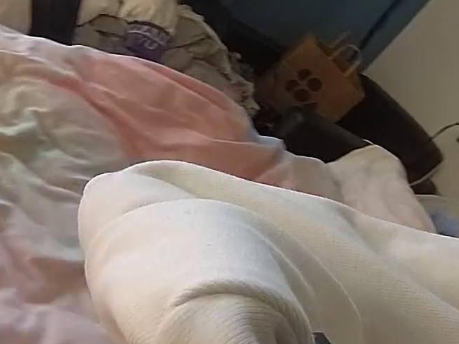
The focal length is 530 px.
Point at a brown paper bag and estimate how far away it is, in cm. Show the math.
Position in the image: (315, 78)
Edge pixels: (286, 52), (345, 112)
Size in pixels = √((345 − 286)² + (112 − 52)²) = 84 px
True size ≈ 30.0 cm
Distance = focal length × true size / size in pixels = 530 × 30.0 / 84 = 189.3 cm
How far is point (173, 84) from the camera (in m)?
0.723
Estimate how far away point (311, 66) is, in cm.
179.3
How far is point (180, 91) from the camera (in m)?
0.726
